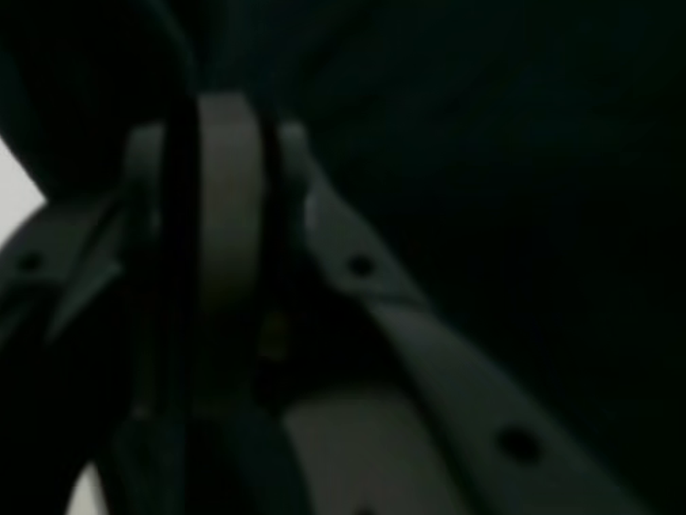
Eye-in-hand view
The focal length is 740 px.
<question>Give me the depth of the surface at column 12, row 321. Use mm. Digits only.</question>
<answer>73</answer>
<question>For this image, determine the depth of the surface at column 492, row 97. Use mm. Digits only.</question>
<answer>209</answer>
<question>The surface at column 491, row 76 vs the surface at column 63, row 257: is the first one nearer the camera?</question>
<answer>No.</answer>
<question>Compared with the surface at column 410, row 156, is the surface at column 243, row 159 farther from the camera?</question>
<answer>No.</answer>
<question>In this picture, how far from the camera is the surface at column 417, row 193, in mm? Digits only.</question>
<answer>199</answer>
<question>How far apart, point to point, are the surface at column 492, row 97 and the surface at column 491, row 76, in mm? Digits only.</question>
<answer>6</answer>
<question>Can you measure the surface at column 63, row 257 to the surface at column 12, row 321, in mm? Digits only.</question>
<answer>15</answer>
